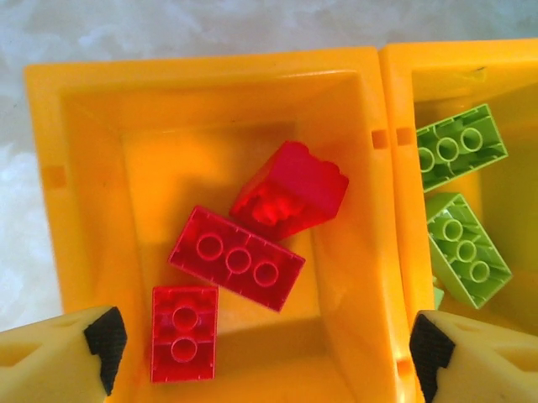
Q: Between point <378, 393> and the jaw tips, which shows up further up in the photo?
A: In the photo, the jaw tips appear further up.
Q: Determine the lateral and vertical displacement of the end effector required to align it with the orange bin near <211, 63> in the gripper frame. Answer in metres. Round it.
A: The alignment correction needed for the orange bin near <211, 63> in the gripper frame is 0.02 meters to the left and 0.07 meters up.
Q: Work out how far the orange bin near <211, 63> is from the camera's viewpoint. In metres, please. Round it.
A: Relative to the camera, the orange bin near <211, 63> sits at a depth of 0.11 meters.
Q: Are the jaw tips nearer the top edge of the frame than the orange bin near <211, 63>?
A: No.
